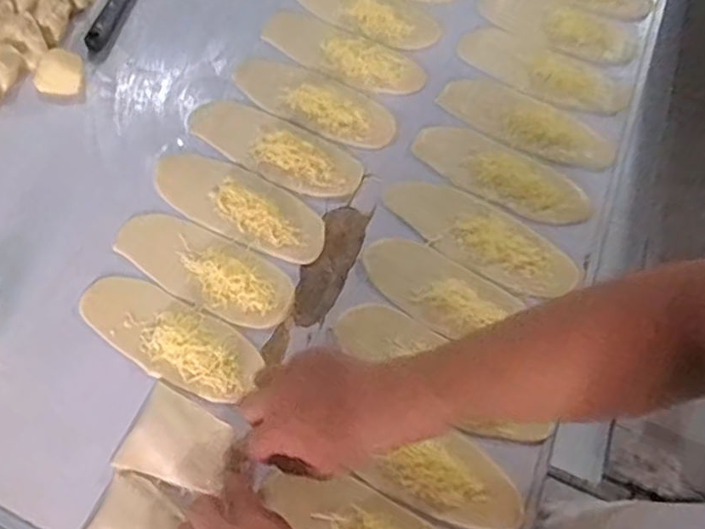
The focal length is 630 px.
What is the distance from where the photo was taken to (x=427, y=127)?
701mm

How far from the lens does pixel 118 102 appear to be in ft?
2.16

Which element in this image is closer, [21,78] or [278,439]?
[278,439]

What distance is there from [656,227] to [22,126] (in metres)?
1.42

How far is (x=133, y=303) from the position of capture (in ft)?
1.89

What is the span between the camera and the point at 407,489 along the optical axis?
555 millimetres

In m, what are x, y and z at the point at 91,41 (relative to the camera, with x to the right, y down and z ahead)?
(-0.296, -0.253, 0.662)

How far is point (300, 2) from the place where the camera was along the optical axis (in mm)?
757

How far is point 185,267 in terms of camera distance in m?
0.59

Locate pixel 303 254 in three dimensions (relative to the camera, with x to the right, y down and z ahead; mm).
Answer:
(-52, -11, 622)

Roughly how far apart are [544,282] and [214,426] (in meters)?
0.35

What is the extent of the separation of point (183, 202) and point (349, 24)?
30.6 cm

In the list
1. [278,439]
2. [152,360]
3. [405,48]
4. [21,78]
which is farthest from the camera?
[405,48]

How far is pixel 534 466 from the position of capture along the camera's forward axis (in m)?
0.59

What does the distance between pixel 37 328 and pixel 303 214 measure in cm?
27.8

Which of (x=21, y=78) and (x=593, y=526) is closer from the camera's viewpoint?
(x=593, y=526)

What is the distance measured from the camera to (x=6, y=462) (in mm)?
509

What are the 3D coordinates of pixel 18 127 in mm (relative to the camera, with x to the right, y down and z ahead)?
(-361, -147, 625)

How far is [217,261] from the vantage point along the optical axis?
0.59m

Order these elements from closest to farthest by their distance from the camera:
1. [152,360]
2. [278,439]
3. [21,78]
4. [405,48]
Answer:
1. [278,439]
2. [152,360]
3. [21,78]
4. [405,48]

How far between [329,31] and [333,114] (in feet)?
0.42

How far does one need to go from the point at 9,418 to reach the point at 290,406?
25.6 cm
